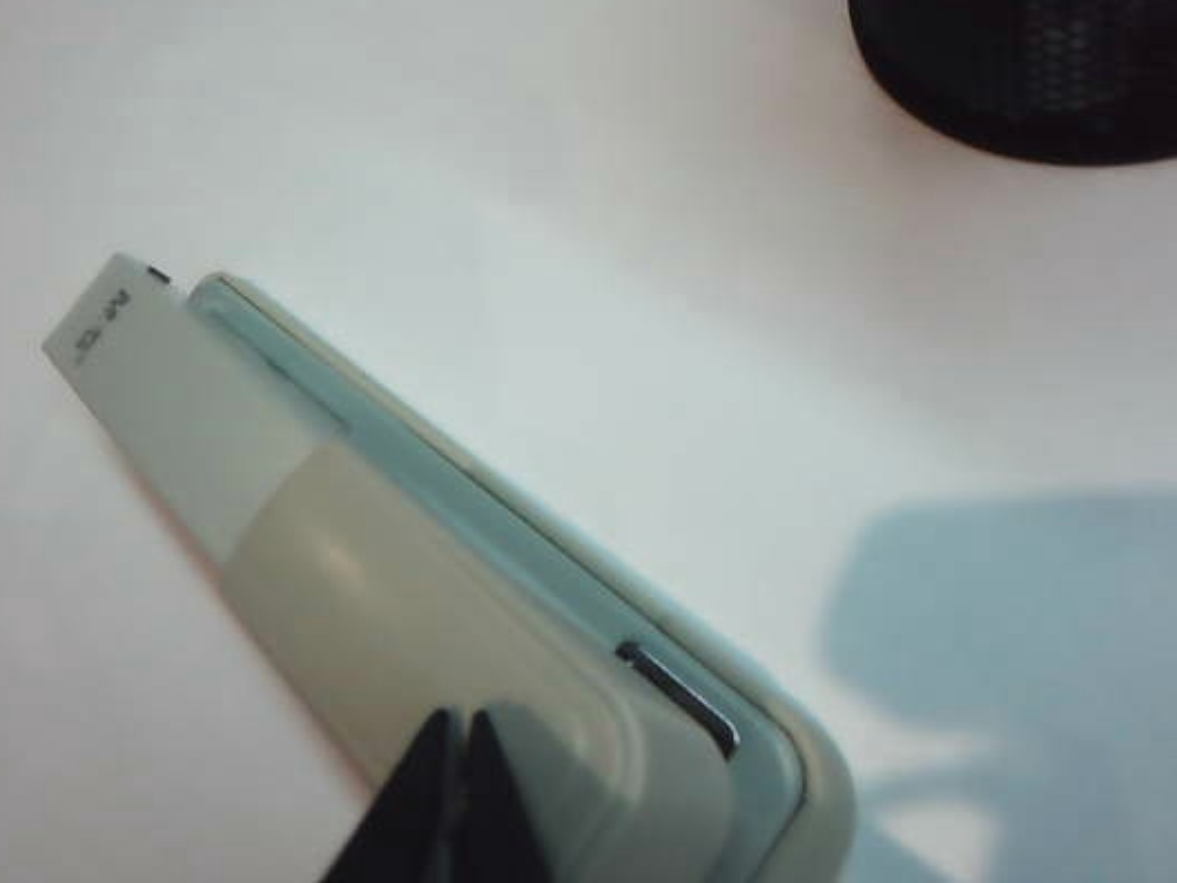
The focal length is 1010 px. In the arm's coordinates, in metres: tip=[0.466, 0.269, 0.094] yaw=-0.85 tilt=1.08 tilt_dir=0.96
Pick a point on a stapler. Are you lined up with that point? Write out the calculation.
Stapler: at (431, 596)
Spot straight below the gripper: (504, 749)
Offset right in the picture ≈ -0.012 m
Offset up in the picture ≈ 0.017 m
Picture right, in the arm's axes = (cos(yaw), sin(yaw)) = (cos(-0.85), sin(-0.85)) = (0.660, -0.751)
Picture up, in the arm's axes = (-sin(yaw), cos(yaw)) = (0.751, 0.660)
Move = offset right × picture right + offset up × picture up = -0.012 × (0.660, -0.751) + 0.017 × (0.751, 0.660) = (0.005, 0.020) m
New position = tip + move = (0.466, 0.269) + (0.005, 0.020) = (0.471, 0.289) m
Length of the move = √(0.005² + 0.020²) = 0.021 m
Lined up (within 0.02 m)? 0.021 ≥ 0.02, so no
